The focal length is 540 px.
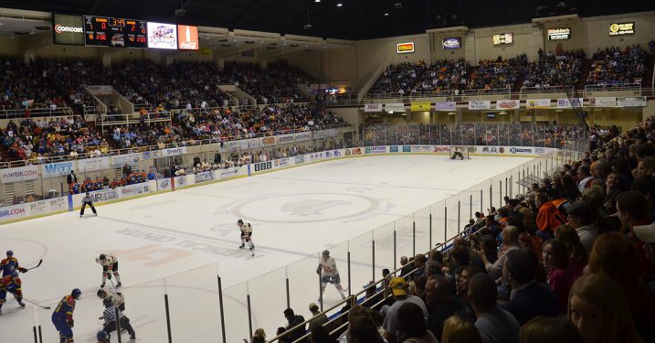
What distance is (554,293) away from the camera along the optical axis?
4132mm

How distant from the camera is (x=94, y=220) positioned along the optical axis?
25340 mm

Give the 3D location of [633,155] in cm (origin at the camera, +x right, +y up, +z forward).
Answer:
(540, 27, 939)

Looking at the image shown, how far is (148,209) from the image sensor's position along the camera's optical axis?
27.7m

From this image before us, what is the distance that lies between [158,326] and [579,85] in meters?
45.4

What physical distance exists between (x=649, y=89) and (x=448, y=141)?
15.7 metres

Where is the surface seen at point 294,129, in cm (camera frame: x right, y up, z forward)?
(-289, 369, 4718)

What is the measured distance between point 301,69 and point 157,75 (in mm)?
21862

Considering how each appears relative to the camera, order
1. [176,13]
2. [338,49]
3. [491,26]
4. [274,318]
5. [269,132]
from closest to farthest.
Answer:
[274,318] < [176,13] < [269,132] < [491,26] < [338,49]

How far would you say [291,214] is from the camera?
24.5m

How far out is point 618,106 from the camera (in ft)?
132

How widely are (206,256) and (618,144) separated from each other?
13.4m

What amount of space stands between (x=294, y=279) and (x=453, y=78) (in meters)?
46.2

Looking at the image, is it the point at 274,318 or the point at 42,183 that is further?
the point at 42,183

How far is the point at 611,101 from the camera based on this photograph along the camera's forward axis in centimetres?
4074

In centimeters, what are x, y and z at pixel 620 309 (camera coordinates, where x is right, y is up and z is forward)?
(131, -61, 237)

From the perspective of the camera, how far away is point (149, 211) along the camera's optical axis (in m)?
26.9

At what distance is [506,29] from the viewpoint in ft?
171

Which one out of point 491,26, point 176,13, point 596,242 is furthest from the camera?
point 491,26

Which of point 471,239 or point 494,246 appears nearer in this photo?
point 494,246

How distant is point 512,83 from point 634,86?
1048 centimetres

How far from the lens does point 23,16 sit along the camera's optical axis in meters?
31.6

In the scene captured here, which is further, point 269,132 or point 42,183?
point 269,132
